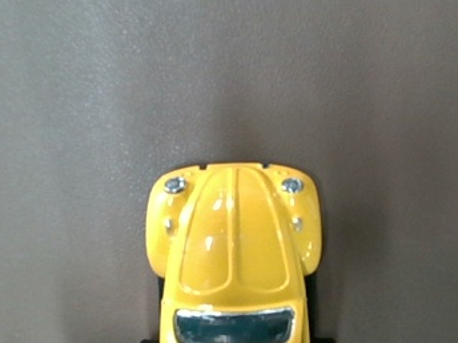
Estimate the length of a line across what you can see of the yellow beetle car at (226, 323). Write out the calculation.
Real span ≈ 3.7 cm
Opposite edges: (160, 323), (308, 323)
Span in the image = 308 - 160 = 148 px
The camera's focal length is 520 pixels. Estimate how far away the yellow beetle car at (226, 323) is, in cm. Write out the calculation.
Distance = focal length × real span / span in the image = 520 × 3.7 / 148 = 13.0 cm
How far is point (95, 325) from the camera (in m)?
0.155
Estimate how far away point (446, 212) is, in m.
0.154
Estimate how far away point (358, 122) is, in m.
0.150
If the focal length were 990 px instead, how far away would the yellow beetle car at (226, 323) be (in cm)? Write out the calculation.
Distance = focal length × real span / span in the image = 990 × 3.7 / 148 = 24.8 cm
